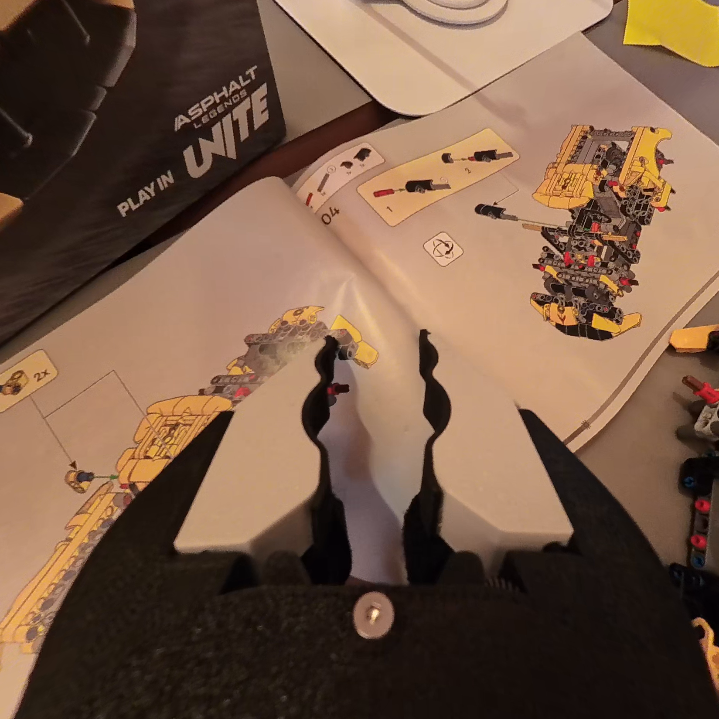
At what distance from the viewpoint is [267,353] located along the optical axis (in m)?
0.152

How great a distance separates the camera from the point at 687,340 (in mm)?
174

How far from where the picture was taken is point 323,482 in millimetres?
73

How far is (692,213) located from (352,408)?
9.67 inches

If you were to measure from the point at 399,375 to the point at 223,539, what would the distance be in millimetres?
95

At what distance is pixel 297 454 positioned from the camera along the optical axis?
0.080 m

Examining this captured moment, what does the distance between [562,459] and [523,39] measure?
31.1cm

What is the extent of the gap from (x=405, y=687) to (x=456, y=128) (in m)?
0.262

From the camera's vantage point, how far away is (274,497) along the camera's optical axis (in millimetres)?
71

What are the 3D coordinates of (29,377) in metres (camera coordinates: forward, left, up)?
(0.163, 0.143, -0.008)

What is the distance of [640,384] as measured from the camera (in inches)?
6.81

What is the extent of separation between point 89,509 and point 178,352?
71 mm

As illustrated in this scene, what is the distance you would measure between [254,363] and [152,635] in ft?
0.355

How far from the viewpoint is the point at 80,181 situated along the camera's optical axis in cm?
14.9

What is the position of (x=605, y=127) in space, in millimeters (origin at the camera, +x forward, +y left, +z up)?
(227, -164, 153)

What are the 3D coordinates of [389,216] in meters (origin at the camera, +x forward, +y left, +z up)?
(0.181, -0.016, 0.073)

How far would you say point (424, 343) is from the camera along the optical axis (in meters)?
0.130

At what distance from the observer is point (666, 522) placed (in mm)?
152
